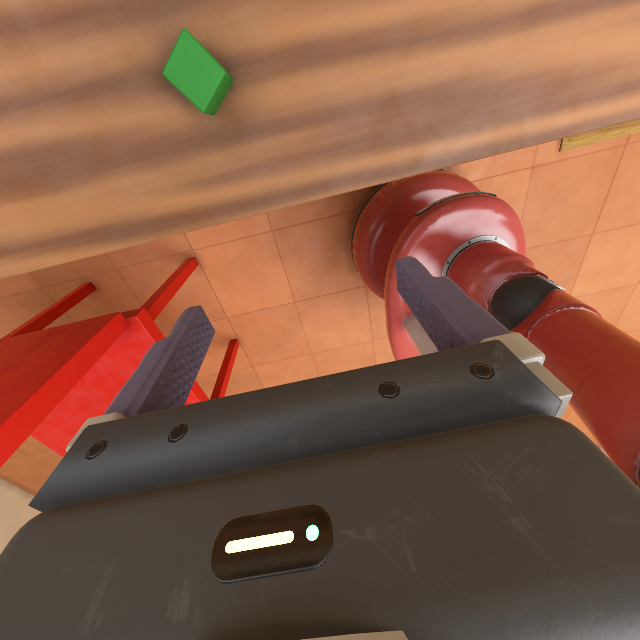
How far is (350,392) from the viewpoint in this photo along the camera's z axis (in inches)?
2.40

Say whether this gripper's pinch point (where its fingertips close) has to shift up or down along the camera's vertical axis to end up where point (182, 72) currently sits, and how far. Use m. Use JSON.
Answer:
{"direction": "up", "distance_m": 0.158}

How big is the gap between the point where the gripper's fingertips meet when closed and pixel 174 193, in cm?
19.4

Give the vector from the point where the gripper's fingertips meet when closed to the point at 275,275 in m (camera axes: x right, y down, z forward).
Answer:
(-0.175, -0.173, 0.947)

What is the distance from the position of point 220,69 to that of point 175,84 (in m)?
0.034

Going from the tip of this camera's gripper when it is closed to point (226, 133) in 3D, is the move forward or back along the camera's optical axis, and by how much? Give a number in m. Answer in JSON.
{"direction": "forward", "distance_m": 0.077}

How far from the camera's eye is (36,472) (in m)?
1.771

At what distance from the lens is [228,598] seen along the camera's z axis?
0.119ft

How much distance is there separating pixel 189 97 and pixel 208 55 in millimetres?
29

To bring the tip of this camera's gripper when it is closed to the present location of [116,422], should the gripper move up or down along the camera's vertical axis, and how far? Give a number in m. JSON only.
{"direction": "down", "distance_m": 0.040}

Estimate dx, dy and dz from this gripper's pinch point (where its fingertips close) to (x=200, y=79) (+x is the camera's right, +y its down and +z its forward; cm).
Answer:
(-7.3, -15.6, 3.3)

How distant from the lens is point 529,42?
0.210m

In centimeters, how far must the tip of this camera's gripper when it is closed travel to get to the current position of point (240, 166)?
16.9

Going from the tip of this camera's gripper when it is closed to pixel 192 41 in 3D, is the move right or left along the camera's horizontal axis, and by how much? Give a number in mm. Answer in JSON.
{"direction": "left", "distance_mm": 73}

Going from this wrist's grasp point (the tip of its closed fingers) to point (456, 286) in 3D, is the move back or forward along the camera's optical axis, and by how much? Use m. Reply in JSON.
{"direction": "back", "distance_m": 0.043}

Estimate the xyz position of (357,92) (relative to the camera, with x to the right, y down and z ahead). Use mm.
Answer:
(31, -190, 219)

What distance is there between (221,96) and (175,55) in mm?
35

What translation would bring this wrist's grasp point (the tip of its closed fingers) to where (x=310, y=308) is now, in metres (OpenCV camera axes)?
(-0.032, -0.039, 1.050)

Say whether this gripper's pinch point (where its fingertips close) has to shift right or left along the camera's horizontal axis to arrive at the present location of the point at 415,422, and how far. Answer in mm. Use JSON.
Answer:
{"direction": "right", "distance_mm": 30}

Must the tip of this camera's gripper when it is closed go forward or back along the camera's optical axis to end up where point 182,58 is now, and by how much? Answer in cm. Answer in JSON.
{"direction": "forward", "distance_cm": 2.7}
